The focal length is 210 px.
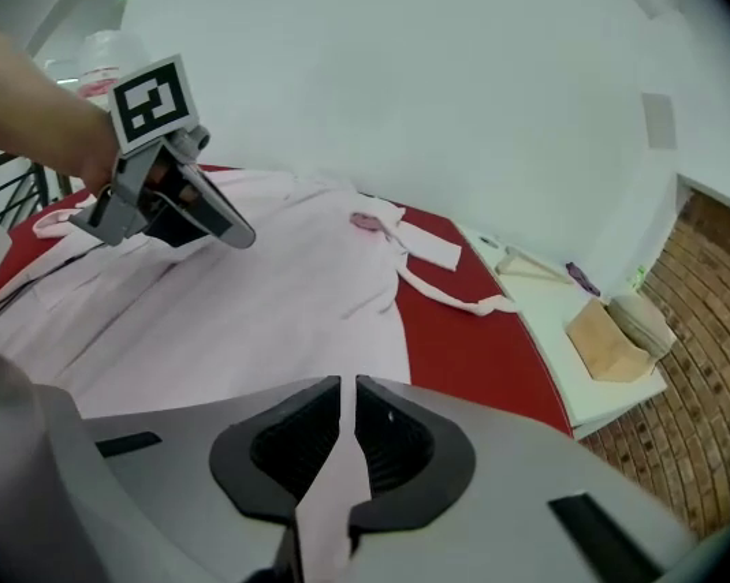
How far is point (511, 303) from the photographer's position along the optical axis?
0.317 meters

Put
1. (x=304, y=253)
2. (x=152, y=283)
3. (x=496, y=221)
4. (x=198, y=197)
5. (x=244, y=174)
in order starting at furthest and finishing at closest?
(x=496, y=221), (x=244, y=174), (x=304, y=253), (x=152, y=283), (x=198, y=197)

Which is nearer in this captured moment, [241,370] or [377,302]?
[241,370]

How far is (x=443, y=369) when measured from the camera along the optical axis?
0.195 meters

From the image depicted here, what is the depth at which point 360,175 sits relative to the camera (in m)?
0.584

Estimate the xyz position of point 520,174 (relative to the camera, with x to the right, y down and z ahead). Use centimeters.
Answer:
(51.2, -36.9, 53.4)

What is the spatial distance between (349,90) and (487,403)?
28.81 inches

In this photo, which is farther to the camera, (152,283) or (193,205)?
(152,283)

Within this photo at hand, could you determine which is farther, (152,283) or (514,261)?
(514,261)

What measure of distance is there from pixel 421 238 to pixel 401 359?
1.023ft

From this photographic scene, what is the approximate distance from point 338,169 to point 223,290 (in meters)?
0.550

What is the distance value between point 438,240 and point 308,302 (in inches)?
13.46

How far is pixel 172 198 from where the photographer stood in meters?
0.117

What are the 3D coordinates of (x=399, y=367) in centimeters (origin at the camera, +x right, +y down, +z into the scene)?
(2.9, 6.3, 16.5)

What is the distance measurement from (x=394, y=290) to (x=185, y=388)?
8.35 inches

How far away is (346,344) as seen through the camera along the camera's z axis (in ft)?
0.554

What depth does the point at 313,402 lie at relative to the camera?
81 millimetres

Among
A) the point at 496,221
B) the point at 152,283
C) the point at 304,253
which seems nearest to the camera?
the point at 152,283

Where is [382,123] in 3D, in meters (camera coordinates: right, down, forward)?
(0.058, -0.478, 0.488)

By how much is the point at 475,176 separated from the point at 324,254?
0.581 m

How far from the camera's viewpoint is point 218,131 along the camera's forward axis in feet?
1.581

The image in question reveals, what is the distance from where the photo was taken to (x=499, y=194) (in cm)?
58.2

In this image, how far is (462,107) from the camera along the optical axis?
0.439 meters
